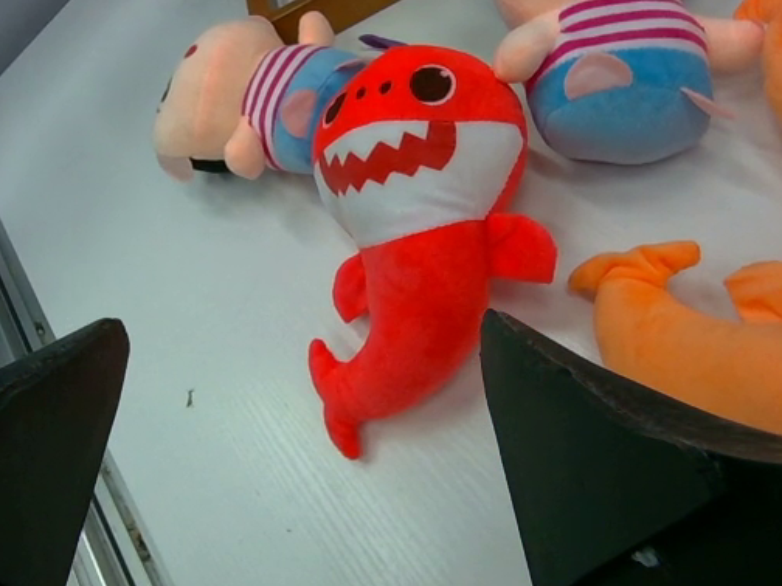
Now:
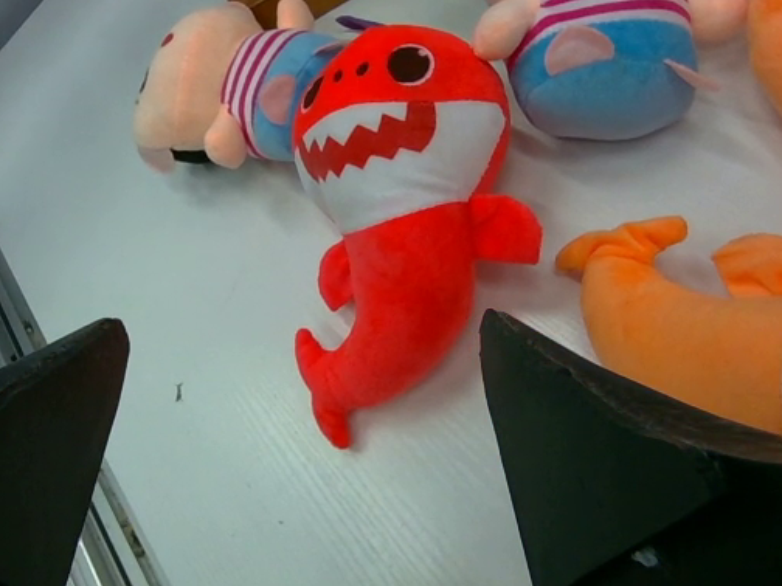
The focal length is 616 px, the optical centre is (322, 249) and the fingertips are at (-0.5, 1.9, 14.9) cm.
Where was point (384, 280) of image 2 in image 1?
[400, 294]
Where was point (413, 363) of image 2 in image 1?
[426, 377]
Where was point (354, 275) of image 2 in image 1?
[370, 288]
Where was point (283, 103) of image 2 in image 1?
[303, 117]
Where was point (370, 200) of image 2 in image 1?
[388, 216]
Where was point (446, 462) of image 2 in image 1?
[455, 476]
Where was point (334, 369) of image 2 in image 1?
[347, 380]
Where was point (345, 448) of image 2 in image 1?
[355, 459]
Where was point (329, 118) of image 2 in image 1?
[351, 134]
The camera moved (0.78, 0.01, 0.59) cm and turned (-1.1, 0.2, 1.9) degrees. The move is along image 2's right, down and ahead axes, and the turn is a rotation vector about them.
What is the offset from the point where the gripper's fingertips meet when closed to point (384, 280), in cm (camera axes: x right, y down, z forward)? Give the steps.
In image 1: (400, 294)
Lens distortion: small
With the camera's turn undone = (400, 294) rotated by (1.1, -0.2, -1.9) degrees = (399, 280)
Shift in x = 399 - 384 = 15 px
Pixels from centre = 399 - 322 = 77 px
Depth = (focal length * move right - pixels from centre * move ahead) / shift = (616 * 0.78 - 77 * 0.59) / 15 = (480.48 - 45.43) / 15 = 435.05 / 15 = 29.0 cm
Right of the camera = (x - centre x) * depth / focal length = (384 - 322) * 29.0 / 616 = 2.9 cm
Down from the camera = (y - centre y) * depth / focal length = (280 - 249) * 29.0 / 616 = 1.5 cm
From the fingertips = (right, down, depth) - fingertips = (2.9, 1.5, 29.0) - (-0.5, 1.9, 14.9) = (3.4, -0.4, 14.1) cm
Would closing now pinch that exact spot? no
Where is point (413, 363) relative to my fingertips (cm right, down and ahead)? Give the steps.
In image 1: (426, 377)
Lens distortion: small
With the camera's turn undone = (426, 377) rotated by (1.1, -0.2, -1.9) degrees = (427, 361)
Shift in x = 427 - 413 = 14 px
Pixels from centre = 427 - 322 = 105 px
Depth = (focal length * move right - pixels from centre * move ahead) / shift = (616 * 0.78 - 105 * 0.59) / 14 = (480.48 - 61.95) / 14 = 418.53 / 14 = 29.9 cm
Right of the camera = (x - centre x) * depth / focal length = (413 - 322) * 29.9 / 616 = 4.4 cm
Down from the camera = (y - centre y) * depth / focal length = (363 - 249) * 29.9 / 616 = 5.5 cm
From the fingertips = (right, down, depth) - fingertips = (4.4, 5.5, 29.9) - (-0.5, 1.9, 14.9) = (4.9, 3.6, 15.0) cm
Would closing now pinch that exact spot? no
